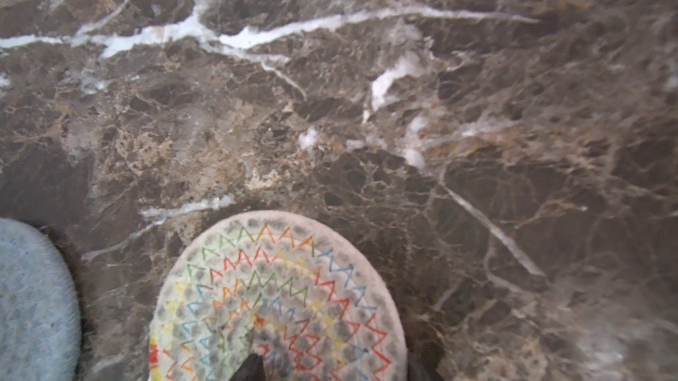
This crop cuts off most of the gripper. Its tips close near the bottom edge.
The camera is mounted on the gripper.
Q1. Distance from the end of the fingers to the blue coaster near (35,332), please.
A1. 13.7 centimeters from the fingertips.

